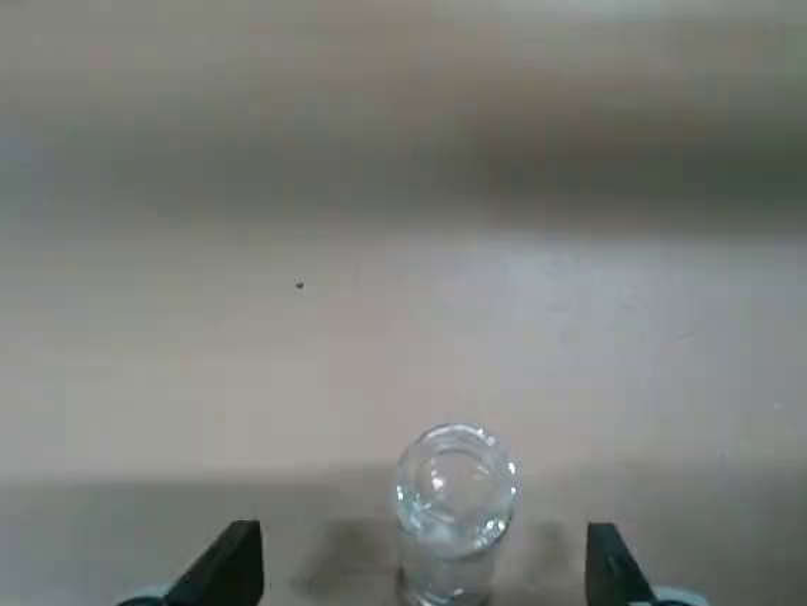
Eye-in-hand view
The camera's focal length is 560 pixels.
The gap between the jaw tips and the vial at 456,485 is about 24mm.
